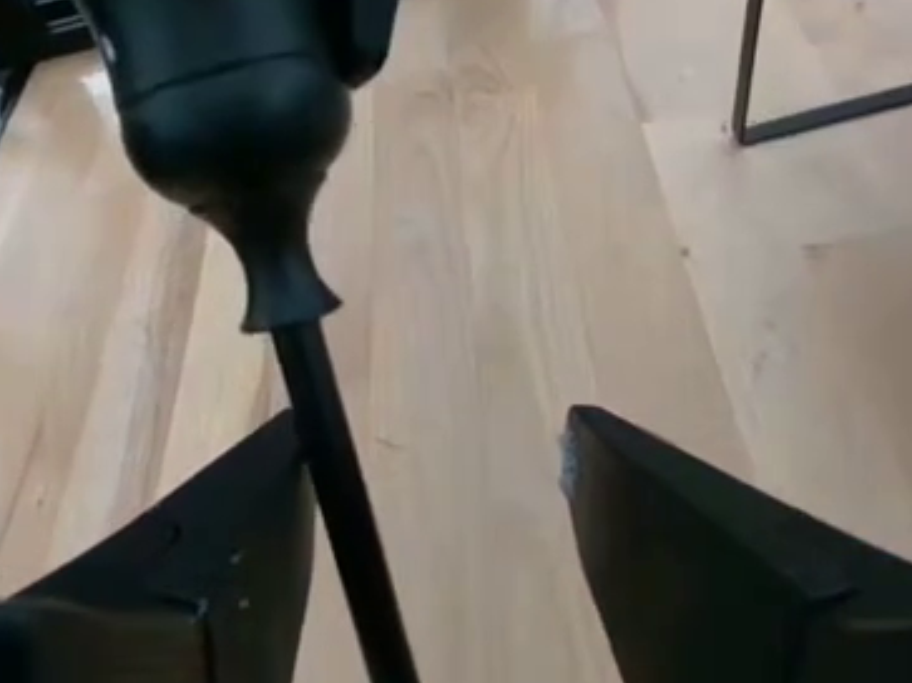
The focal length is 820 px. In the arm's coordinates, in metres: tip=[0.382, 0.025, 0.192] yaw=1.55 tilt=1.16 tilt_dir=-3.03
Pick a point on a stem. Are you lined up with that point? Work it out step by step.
Stem: pixel (322, 445)
Going straight down, the gripper lands at: (439, 438)
Gap right in the picture ≈ -0.010 m
Gap up in the picture ≈ -0.012 m
Picture right, in the arm's axes = (cos(yaw), sin(yaw)) = (cos(1.55), sin(1.55)) = (0.021, 1.000)
Picture up, in the arm's axes = (-sin(yaw), cos(yaw)) = (-1.000, 0.021)
Move = gap right × picture right + gap up × picture up = -0.010 × (0.021, 1.000) + (-0.012) × (-1.000, 0.021) = (0.012, -0.010) m
Target = tip + move = (0.382, 0.025) + (0.012, -0.010) = (0.394, 0.015) m
Distance to move = √(0.012² + (-0.010)²) = 0.016 m
Lined up (within 0.02 m)? 0.016 < 0.02, so yes
